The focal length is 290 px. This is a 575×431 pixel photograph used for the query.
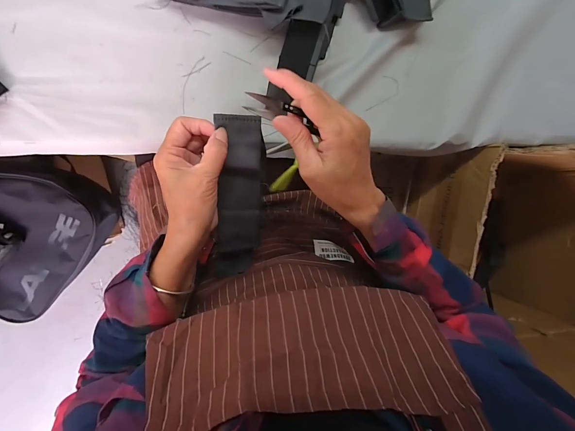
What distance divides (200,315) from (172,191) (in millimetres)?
115

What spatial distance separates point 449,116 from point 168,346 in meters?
0.431

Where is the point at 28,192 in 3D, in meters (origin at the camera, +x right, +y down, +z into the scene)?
(-0.575, -0.051, 0.638)

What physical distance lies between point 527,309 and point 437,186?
1.839 ft

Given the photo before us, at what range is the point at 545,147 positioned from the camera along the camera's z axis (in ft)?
1.378

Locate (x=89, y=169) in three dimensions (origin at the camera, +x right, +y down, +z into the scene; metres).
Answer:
(-0.597, -0.139, 0.866)

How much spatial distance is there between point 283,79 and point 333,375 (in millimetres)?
224

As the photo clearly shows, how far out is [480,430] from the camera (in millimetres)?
178

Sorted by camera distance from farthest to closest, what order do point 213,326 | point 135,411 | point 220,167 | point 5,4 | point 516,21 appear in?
point 516,21
point 5,4
point 220,167
point 213,326
point 135,411

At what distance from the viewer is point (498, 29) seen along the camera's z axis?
385 mm

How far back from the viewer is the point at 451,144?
1.330ft

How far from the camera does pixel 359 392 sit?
0.188 metres

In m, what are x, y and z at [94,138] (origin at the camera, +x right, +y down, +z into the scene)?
(-0.239, -0.095, 0.356)

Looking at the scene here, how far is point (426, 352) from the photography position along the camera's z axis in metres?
0.217

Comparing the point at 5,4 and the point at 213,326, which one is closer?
the point at 213,326

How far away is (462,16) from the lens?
0.382 meters

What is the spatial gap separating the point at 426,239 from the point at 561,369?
2.855ft

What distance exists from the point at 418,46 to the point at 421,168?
23.8 centimetres

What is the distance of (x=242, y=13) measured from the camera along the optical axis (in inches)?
13.23

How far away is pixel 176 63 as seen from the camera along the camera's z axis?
35.2cm

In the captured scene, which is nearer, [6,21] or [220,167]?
[220,167]

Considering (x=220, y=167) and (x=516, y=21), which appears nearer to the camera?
(x=220, y=167)

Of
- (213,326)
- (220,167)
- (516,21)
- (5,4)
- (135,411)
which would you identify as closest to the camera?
(135,411)
